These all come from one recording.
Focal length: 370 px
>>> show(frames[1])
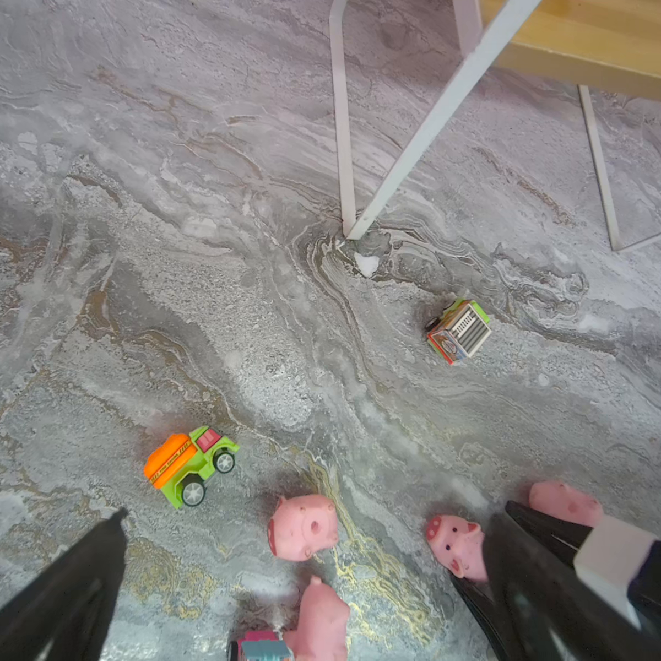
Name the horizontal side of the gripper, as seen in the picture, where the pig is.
right
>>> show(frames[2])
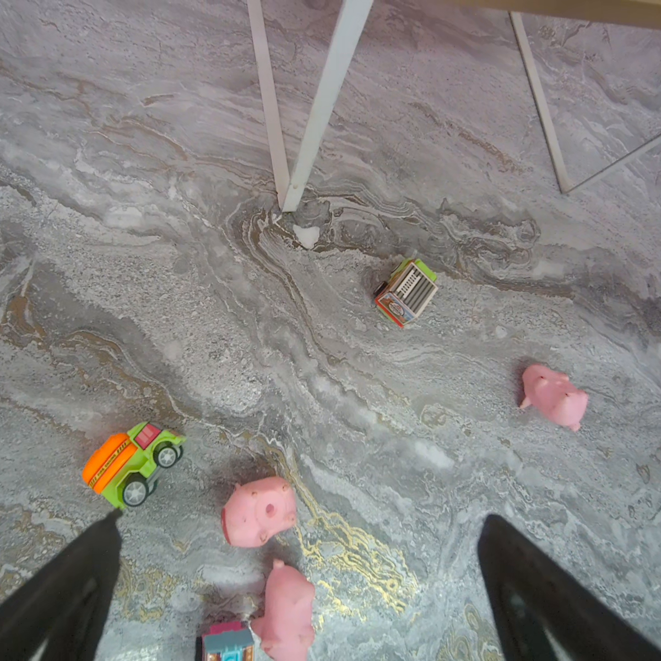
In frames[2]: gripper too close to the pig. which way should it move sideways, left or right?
left
